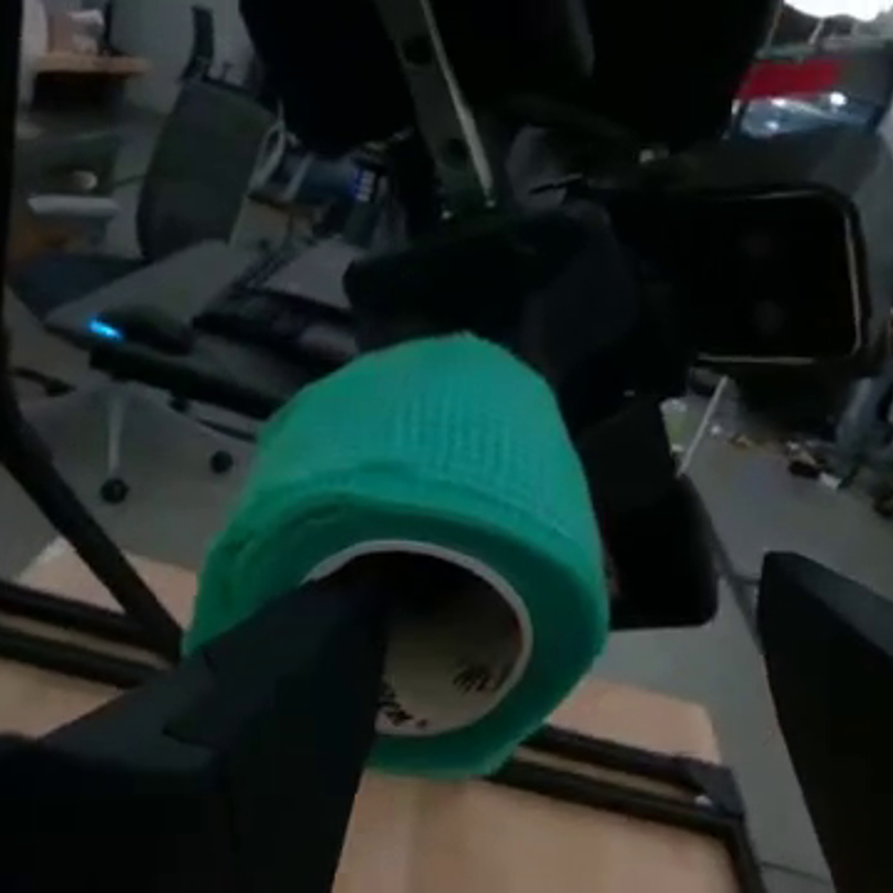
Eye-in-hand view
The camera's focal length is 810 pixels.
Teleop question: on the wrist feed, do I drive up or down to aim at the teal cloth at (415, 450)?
up

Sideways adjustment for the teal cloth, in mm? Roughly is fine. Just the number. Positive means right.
-19

